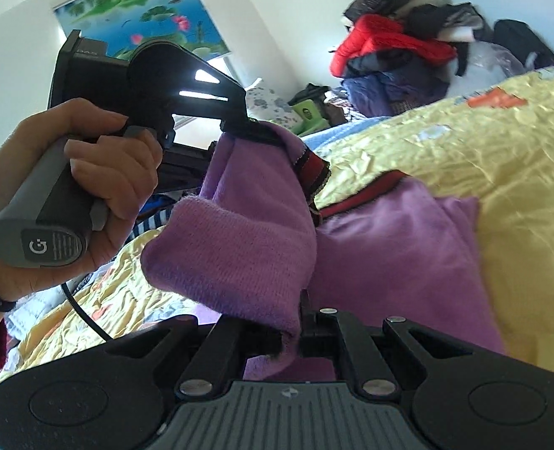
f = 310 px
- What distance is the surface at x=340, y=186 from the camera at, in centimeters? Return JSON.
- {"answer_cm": 45.9}
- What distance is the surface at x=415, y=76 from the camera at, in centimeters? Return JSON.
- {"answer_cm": 122.3}
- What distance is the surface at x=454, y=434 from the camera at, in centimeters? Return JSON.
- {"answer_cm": 3.9}
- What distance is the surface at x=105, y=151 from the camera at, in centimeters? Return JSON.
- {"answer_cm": 13.0}
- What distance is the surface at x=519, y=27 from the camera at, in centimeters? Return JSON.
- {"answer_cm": 104.8}
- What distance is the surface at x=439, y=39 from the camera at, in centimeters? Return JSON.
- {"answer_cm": 120.2}
